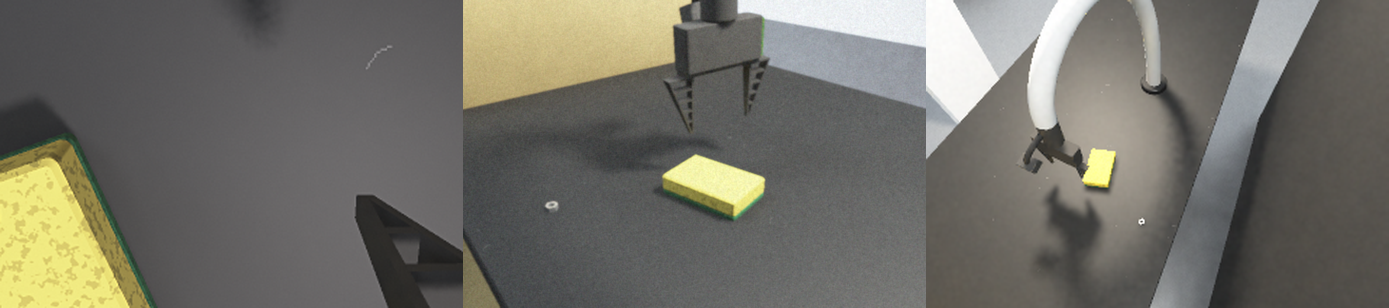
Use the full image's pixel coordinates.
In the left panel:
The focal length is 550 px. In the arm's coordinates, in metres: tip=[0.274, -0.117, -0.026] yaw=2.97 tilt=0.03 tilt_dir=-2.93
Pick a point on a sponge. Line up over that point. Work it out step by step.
Sponge: at (42, 301)
Spot straight below the gripper: (189, 126)
Gap right in the image: about -0.049 m
Gap up in the image: about -0.052 m
Image right, in the arm's axes = (cos(yaw), sin(yaw)) = (cos(2.97), sin(2.97)) = (-0.985, 0.171)
Image up, in the arm's axes = (-sin(yaw), cos(yaw)) = (-0.171, -0.985)
Move = gap right * image right + gap up * image up = -0.049 * (-0.985, 0.171) + (-0.052) * (-0.171, -0.985) = (0.057, 0.043) m
New position = tip + move = (0.274, -0.117) + (0.057, 0.043) = (0.331, -0.074) m
Distance to move = sqrt(0.057^2 + 0.043^2) = 0.071 m
Lined up already (within 0.02 m)? 0.071 >= 0.02, so no
